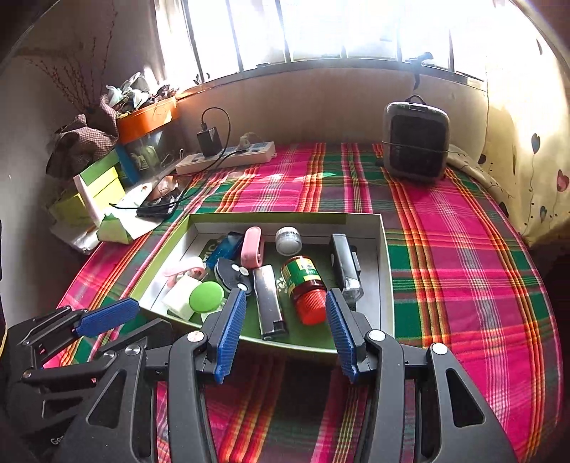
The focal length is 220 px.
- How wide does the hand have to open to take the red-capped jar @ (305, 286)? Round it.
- 3cm
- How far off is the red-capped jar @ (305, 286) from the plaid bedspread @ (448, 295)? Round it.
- 15cm
